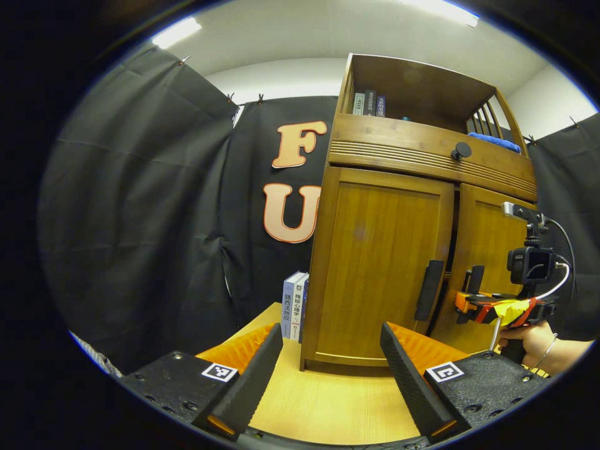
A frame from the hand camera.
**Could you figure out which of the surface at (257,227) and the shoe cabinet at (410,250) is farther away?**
Farther: the surface at (257,227)

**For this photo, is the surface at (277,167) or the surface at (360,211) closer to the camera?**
The surface at (360,211) is nearer.

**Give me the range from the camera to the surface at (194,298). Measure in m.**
Depth: 0.872 m.

